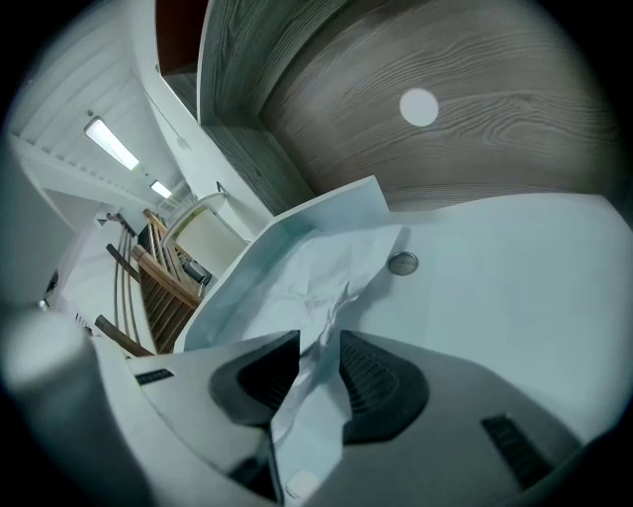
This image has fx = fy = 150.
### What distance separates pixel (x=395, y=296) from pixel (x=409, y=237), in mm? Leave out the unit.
66

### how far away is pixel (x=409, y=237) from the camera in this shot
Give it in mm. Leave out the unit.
143

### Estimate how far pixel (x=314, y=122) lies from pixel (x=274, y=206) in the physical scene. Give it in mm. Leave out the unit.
205

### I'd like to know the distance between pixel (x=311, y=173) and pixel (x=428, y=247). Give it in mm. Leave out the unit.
317

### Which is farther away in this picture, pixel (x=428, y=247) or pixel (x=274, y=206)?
pixel (x=274, y=206)

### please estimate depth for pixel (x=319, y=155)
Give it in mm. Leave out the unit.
282

